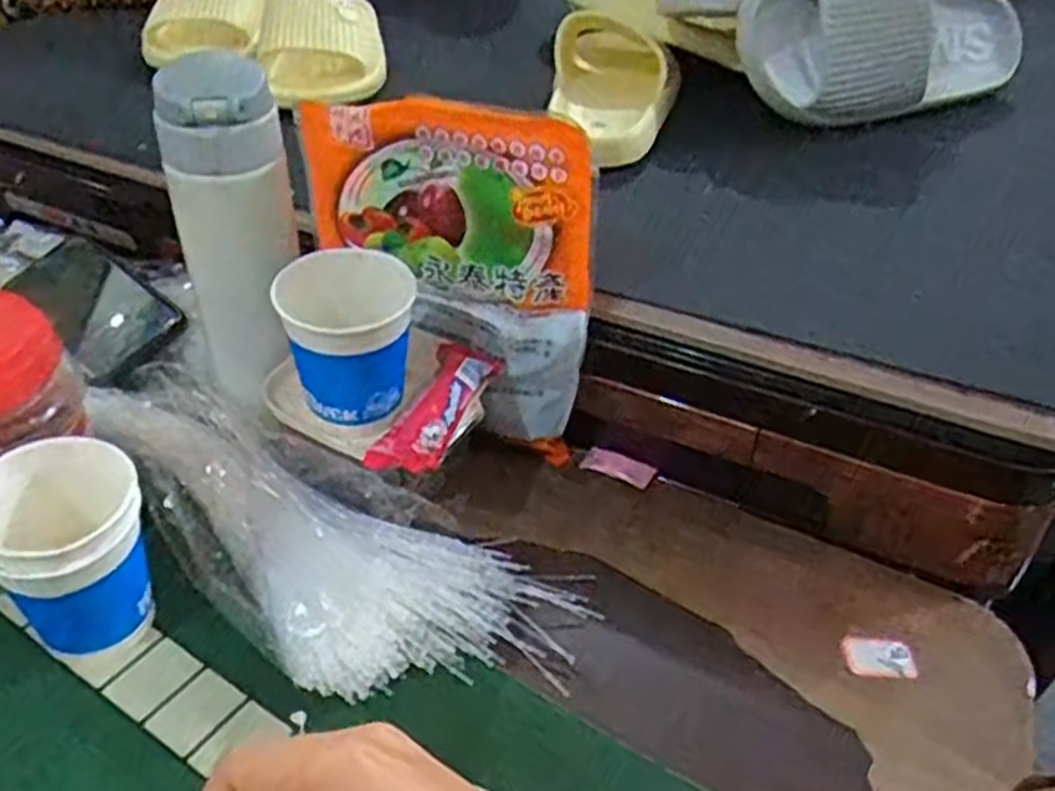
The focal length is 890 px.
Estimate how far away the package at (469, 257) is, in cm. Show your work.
Endpoints: (493, 106), (493, 432)
True size ≈ 19.2 cm
Size in pixels = 432 - 106 = 326 px
Distance from the camera = focal length * true size / size in pixels = 890 * 19.2 / 326 = 52.4 cm
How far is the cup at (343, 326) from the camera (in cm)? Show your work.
Endpoints: (343, 248), (343, 427)
True size ≈ 9.5 cm
Size in pixels = 427 - 248 = 179 px
Distance from the camera = focal length * true size / size in pixels = 890 * 9.5 / 179 = 47.2 cm
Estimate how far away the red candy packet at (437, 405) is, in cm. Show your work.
Endpoints: (468, 346), (383, 470)
True size ≈ 8.3 cm
Size in pixels = sqrt((468 - 383)^2 + (470 - 346)^2) = 150 px
Distance from the camera = focal length * true size / size in pixels = 890 * 8.3 / 150 = 49.2 cm
